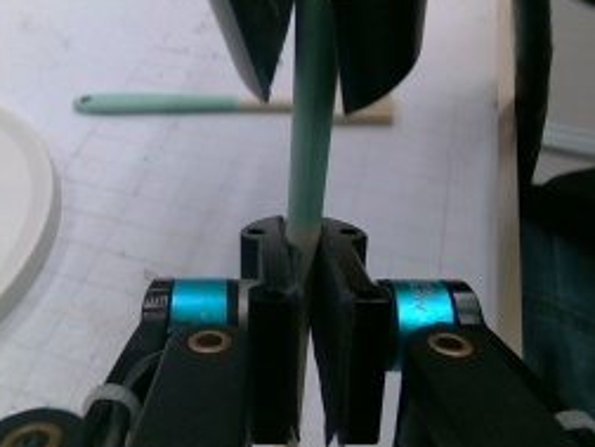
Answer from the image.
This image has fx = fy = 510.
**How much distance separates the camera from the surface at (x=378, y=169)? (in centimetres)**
approximately 29.9 centimetres

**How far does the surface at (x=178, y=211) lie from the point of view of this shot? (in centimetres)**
approximately 27.2 centimetres

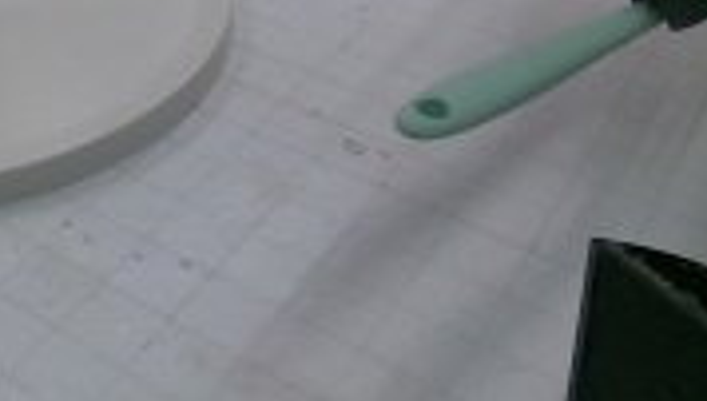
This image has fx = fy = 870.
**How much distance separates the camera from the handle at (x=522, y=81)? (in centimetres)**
approximately 20.8 centimetres

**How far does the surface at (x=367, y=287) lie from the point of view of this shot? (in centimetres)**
approximately 24.2 centimetres

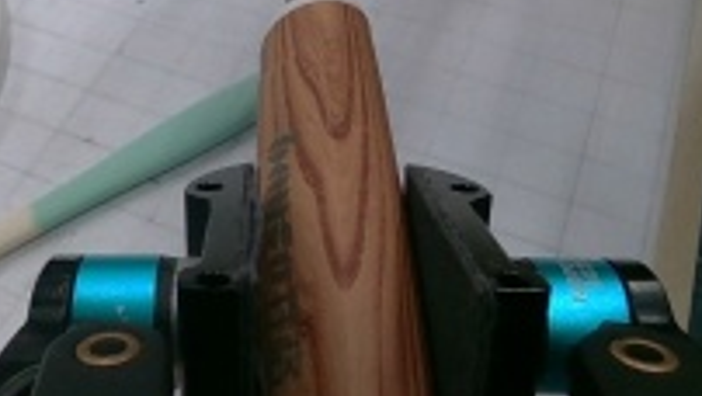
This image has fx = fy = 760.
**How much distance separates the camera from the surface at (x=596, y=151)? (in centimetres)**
approximately 26.0 centimetres

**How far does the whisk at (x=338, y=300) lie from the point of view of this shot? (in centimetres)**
approximately 7.8 centimetres

